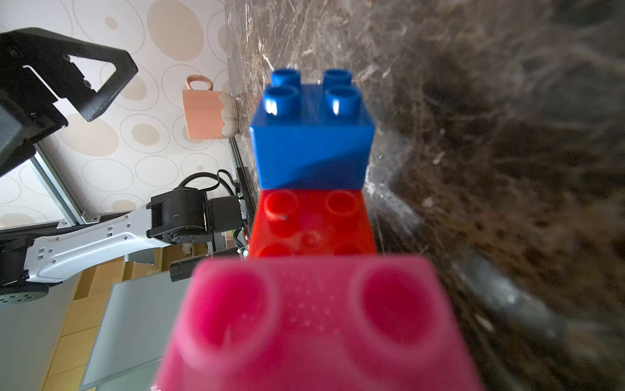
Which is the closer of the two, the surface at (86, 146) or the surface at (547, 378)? The surface at (547, 378)
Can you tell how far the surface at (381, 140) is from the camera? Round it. About 9 cm
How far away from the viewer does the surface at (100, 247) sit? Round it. About 35 cm
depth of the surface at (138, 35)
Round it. About 45 cm
